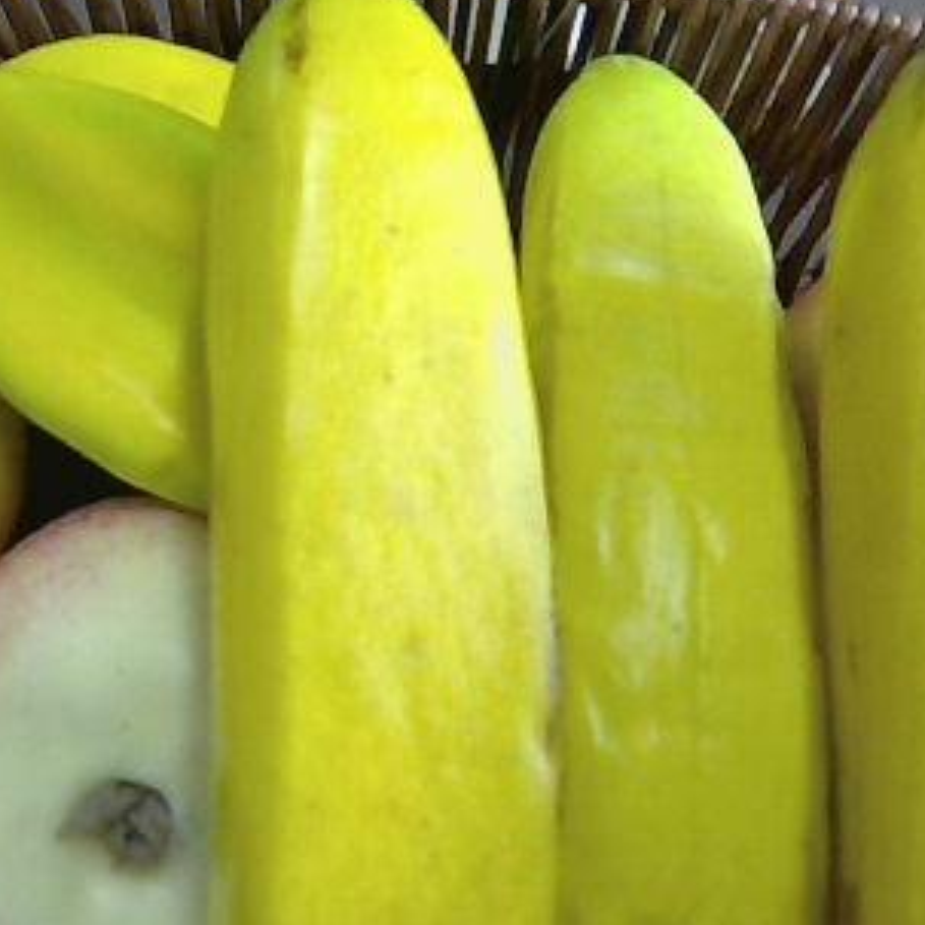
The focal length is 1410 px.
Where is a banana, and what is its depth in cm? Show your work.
Position in the image: (383, 813)
Opposite edges: (214, 541), (546, 553)
Size in the image = √((546 − 214)² + (553 − 541)²) = 332 px
Physical size ≈ 3.6 cm
Depth = focal length × physical size ÷ size in the image = 1410 × 3.6 ÷ 332 = 15.3 cm
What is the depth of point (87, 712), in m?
0.178
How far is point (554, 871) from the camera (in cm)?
14.4
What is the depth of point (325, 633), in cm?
14.5
